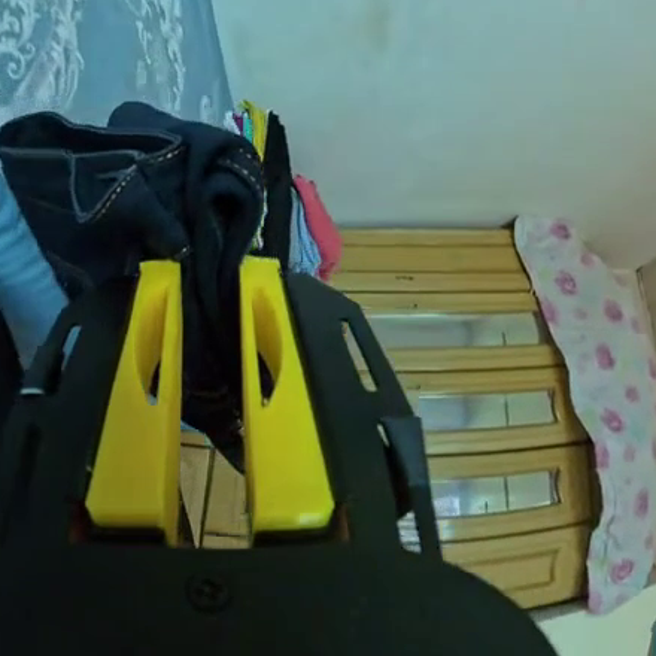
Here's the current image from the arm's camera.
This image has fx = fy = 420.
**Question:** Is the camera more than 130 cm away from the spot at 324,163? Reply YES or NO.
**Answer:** YES

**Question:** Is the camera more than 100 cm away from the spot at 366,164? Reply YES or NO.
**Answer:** YES

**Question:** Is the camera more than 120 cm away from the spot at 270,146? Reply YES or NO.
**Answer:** YES

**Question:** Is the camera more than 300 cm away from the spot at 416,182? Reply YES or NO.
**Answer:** NO

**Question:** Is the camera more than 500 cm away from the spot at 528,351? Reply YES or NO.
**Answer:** NO

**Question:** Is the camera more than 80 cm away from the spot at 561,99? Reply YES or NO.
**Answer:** YES

